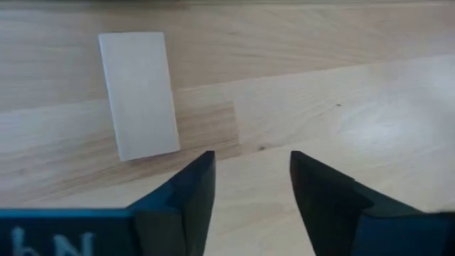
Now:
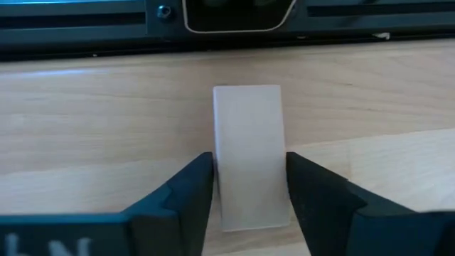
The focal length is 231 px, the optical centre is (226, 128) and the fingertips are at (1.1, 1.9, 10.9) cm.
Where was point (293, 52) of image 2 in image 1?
[178, 3]
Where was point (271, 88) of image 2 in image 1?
[153, 35]
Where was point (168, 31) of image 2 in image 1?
out of view
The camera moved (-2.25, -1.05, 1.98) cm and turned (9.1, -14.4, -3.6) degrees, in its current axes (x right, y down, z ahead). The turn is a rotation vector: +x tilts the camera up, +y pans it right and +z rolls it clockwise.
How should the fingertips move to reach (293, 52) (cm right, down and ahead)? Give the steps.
Same point in image 1: (178, 3)
Lens distortion: small
Without the rotation = (178, 3) rotated by (-9.1, 14.4, 3.6) degrees = (244, 48)
Shift in x = 244 - 293 = -49 px
Pixels from centre = 244 - 226 = 18 px
Depth = (focal length * move right - pixels from centre * move ahead) / shift = (231 * (-2.25) - 18 * 1.98) / (-49) = (-519.75 - 35.64) / (-49) = -555.39 / (-49) = 11.3 cm
Right of the camera = (x - centre x) * depth / focal length = (293 - 226) * 11.3 / 231 = 3.3 cm
Down from the camera = (y - centre y) * depth / focal length = (52 - 128) * 11.3 / 231 = -3.7 cm
Offset = (right, down, depth) - fingertips = (3.3, -3.7, 11.3) - (1.1, 1.9, 10.9) = (2.2, -5.6, 0.4) cm
Between the fingers? no
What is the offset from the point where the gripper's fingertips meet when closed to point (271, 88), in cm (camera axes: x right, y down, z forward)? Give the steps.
Same point in image 1: (153, 35)
Lens distortion: small
Without the rotation = (153, 35) rotated by (-9.1, 14.4, 3.6) degrees = (220, 76)
Shift in x = 220 - 271 = -51 px
Pixels from centre = 220 - 226 = -6 px
Depth = (focal length * move right - pixels from centre * move ahead) / shift = (231 * (-2.25) - (-6) * 1.98) / (-51) = (-519.75 - (-11.88)) / (-51) = -507.87 / (-51) = 10.0 cm
Right of the camera = (x - centre x) * depth / focal length = (271 - 226) * 10.0 / 231 = 1.9 cm
Down from the camera = (y - centre y) * depth / focal length = (88 - 128) * 10.0 / 231 = -1.7 cm
Offset = (right, down, depth) - fingertips = (1.9, -1.7, 10.0) - (1.1, 1.9, 10.9) = (0.8, -3.6, -0.9) cm
Between the fingers? no
